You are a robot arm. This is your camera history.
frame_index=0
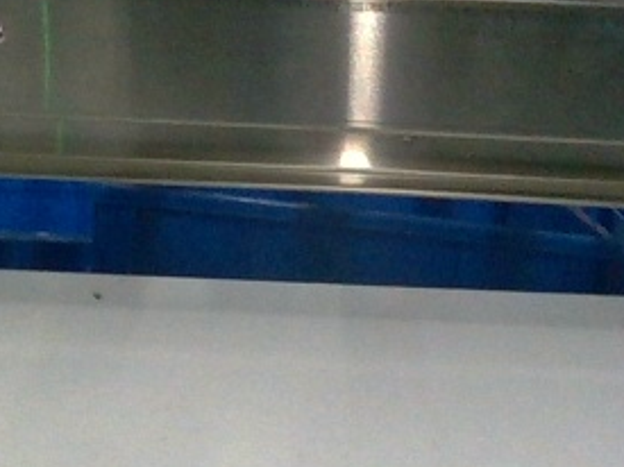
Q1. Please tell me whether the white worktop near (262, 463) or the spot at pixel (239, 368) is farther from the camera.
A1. The spot at pixel (239, 368).

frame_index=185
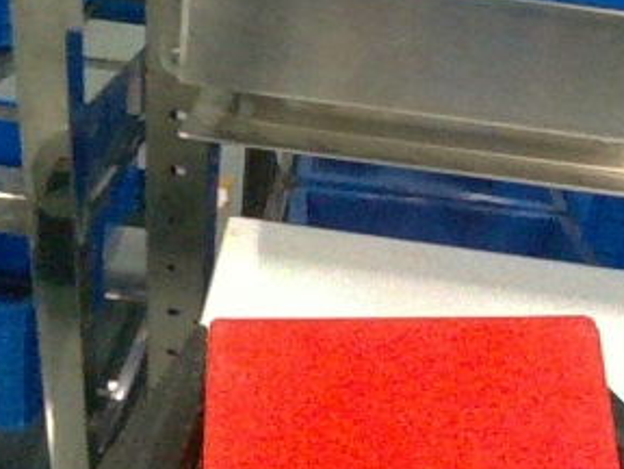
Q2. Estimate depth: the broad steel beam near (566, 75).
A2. Approx. 42.9 cm.

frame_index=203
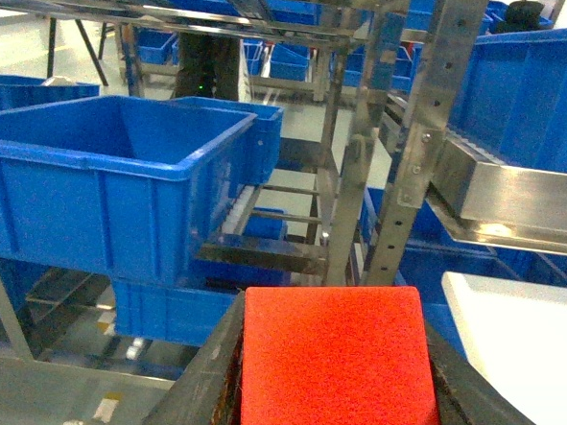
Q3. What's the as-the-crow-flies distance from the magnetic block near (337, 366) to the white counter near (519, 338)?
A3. Approx. 49.2 cm.

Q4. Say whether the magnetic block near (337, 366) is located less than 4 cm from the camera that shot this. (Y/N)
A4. N.

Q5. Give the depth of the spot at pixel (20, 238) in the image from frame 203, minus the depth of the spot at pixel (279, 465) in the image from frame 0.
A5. 10.6 cm.

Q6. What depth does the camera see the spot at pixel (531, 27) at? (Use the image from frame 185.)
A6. Approx. 41.7 cm.

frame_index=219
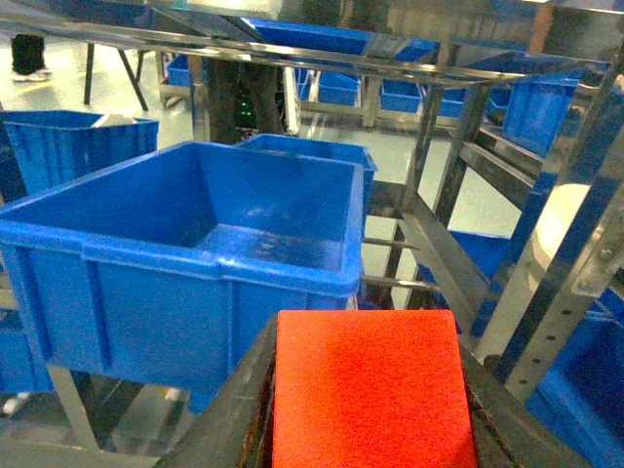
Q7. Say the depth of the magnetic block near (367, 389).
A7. Approx. 6.9 cm.

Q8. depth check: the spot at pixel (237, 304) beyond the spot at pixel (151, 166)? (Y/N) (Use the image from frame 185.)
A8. N.

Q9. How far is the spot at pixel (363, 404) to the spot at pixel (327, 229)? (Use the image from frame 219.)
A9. Approx. 74.1 cm.

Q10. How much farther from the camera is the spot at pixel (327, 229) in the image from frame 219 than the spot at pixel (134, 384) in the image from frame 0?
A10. 35.9 cm.

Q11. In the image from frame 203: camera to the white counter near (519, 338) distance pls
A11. Approx. 45.9 cm.

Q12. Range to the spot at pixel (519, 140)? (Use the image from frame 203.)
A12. Approx. 51.9 cm.

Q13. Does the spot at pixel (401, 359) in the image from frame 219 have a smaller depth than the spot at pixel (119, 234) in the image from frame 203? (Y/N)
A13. Y.

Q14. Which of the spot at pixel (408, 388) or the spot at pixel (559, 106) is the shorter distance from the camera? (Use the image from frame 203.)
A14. The spot at pixel (408, 388).

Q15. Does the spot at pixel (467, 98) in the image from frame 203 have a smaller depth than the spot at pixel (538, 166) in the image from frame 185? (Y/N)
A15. N.

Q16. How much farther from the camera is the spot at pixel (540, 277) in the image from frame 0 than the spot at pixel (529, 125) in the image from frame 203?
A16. 36.4 cm.

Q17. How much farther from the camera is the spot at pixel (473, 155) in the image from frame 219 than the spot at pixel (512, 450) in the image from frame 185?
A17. 88.6 cm.

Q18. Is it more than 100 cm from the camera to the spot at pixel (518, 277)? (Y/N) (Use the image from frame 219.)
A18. N.

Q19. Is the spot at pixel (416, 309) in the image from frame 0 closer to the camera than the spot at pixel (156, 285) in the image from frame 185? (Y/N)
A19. Y.

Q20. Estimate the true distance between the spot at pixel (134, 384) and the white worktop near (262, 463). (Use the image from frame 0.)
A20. Approx. 8.4 cm.

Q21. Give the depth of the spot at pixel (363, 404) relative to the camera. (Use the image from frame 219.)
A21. Approx. 6.8 cm.

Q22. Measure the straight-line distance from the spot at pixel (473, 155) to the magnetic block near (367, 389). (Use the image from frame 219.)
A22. Approx. 99.4 cm.

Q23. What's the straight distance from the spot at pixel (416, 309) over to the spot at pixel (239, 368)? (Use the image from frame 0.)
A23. Approx. 11.8 cm.

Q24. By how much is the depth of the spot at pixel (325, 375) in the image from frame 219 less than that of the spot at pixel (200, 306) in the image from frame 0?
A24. 44.3 cm.

